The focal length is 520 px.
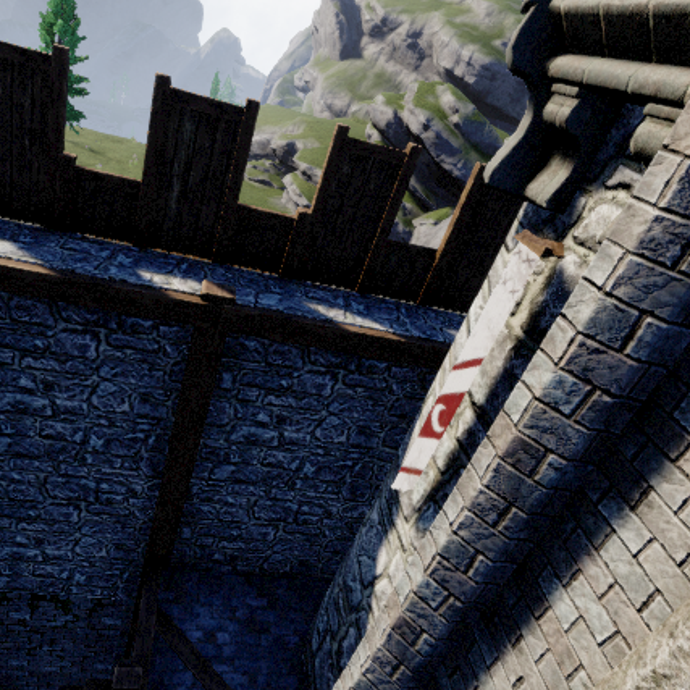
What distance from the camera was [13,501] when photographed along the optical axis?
6943 mm

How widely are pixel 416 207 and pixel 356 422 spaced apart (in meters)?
48.8

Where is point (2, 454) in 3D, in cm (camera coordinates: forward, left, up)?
(646, 458, -146)

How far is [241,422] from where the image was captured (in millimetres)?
6926

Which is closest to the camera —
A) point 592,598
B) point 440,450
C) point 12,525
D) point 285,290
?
point 592,598

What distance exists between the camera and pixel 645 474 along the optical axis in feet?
10.5

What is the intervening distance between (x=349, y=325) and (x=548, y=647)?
376 cm

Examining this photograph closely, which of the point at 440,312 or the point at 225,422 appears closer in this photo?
the point at 225,422

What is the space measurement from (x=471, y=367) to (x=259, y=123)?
228 feet

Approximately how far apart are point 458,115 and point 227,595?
2006 inches

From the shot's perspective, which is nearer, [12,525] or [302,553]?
[12,525]

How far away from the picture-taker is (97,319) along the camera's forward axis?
18.7ft

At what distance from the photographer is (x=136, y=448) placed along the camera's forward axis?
6.83 m

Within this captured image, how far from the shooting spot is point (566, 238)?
416cm

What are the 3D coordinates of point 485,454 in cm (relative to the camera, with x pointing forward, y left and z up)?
(367, -93, -73)

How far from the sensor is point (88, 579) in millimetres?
8120

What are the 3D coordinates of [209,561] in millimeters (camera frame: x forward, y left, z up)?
(8393, 2252, -3525)

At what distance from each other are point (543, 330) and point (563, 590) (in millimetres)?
1819

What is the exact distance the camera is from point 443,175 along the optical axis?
51341 mm

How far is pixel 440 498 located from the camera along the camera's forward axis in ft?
17.0

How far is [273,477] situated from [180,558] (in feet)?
7.49

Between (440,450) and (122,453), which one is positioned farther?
(122,453)

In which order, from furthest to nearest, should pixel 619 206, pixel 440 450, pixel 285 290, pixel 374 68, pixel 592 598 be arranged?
pixel 374 68 → pixel 285 290 → pixel 440 450 → pixel 619 206 → pixel 592 598
